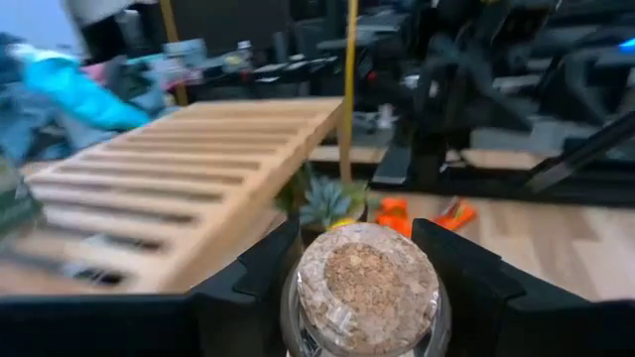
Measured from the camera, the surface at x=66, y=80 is 957 millimetres away.
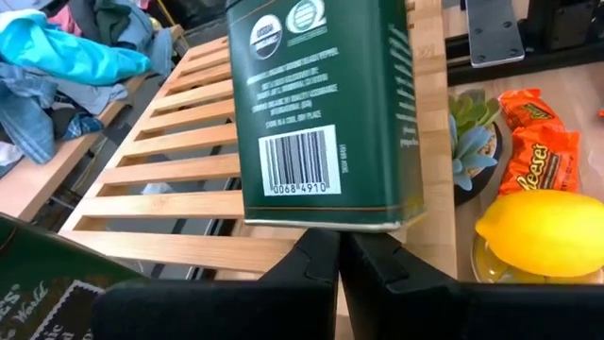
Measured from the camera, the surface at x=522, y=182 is 236 millimetres away.
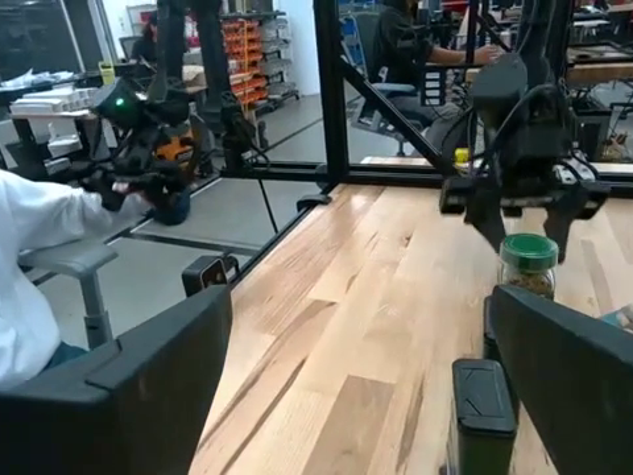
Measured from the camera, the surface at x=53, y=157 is 3519 millimetres away.
